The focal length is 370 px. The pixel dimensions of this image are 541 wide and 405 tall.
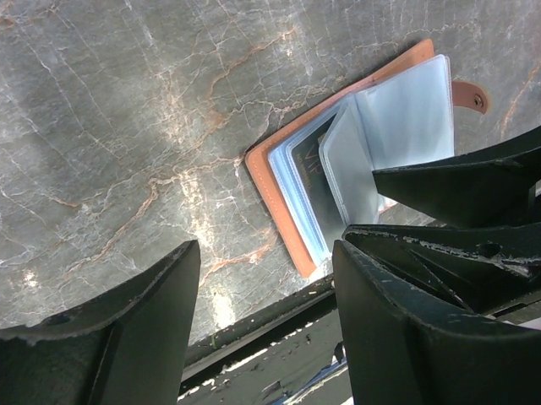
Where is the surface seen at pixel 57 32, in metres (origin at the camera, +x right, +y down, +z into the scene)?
(-0.086, -0.069, 0.148)

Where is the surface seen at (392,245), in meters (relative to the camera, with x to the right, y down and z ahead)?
(0.067, 0.023, 0.200)

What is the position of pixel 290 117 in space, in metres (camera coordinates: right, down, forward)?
(0.012, -0.050, 0.218)

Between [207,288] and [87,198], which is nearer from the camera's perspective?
[87,198]

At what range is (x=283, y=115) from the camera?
0.705ft

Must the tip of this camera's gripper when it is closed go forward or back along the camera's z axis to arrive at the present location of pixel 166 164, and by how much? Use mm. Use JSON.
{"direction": "forward", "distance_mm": 39}

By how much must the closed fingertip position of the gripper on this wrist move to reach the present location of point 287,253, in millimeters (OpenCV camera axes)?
(14, 16, 103)

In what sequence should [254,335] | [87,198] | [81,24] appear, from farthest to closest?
[254,335]
[87,198]
[81,24]

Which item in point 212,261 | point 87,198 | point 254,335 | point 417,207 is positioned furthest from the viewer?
point 254,335

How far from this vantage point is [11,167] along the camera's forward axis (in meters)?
0.154

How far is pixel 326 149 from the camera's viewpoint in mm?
203

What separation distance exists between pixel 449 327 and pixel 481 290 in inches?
5.73

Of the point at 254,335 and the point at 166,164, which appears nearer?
the point at 166,164

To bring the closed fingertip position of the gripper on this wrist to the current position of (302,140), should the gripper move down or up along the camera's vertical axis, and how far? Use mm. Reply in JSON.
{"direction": "up", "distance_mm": 55}

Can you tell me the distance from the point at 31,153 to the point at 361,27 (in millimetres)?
193

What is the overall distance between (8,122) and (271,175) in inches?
5.14

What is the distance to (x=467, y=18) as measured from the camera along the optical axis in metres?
0.272

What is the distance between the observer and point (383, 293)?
8.9 centimetres

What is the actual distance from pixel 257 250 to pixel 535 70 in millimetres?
322

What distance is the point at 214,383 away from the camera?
0.252 metres

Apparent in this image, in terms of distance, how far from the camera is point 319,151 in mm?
222

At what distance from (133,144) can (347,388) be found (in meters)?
0.292

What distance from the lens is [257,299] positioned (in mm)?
250

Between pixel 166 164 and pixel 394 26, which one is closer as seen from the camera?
pixel 166 164

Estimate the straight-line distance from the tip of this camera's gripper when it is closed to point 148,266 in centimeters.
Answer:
8.4

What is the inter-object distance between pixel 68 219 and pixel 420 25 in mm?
249

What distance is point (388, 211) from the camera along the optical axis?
0.973ft
